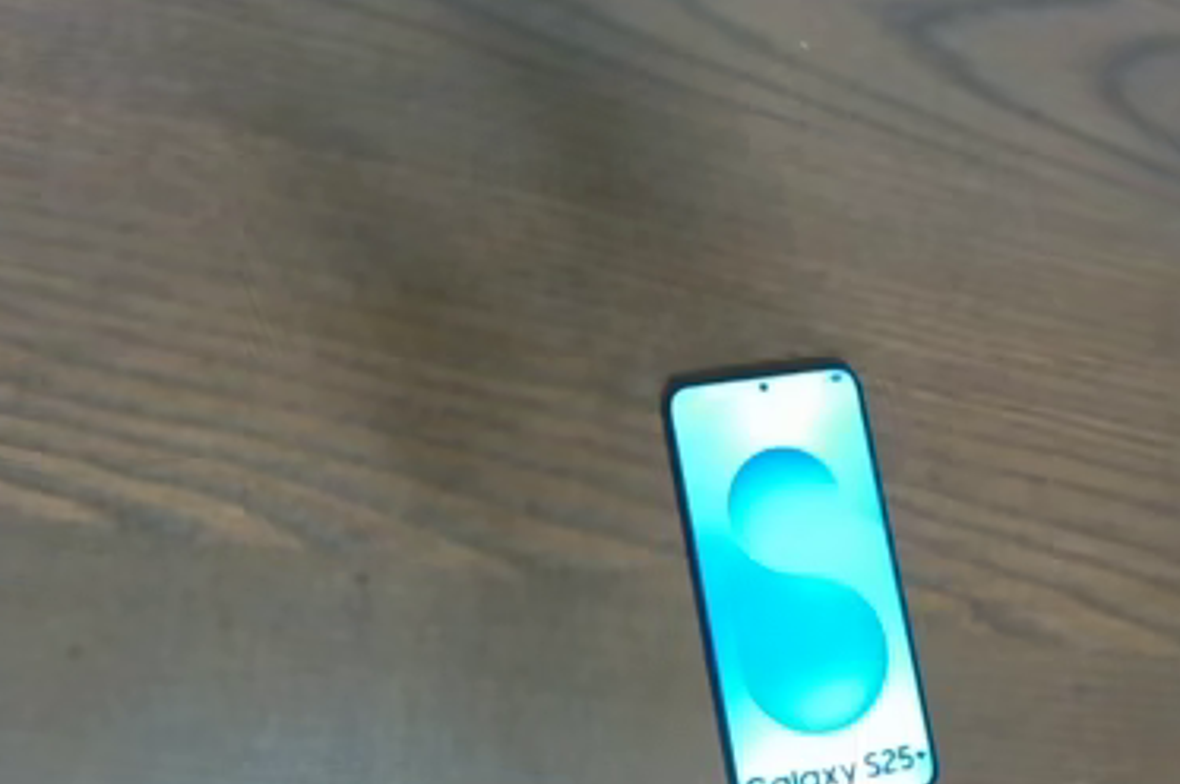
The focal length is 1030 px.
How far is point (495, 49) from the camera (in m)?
0.379
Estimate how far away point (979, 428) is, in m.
0.399
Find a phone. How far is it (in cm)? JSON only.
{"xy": [827, 744], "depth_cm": 35.7}
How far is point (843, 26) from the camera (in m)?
0.414
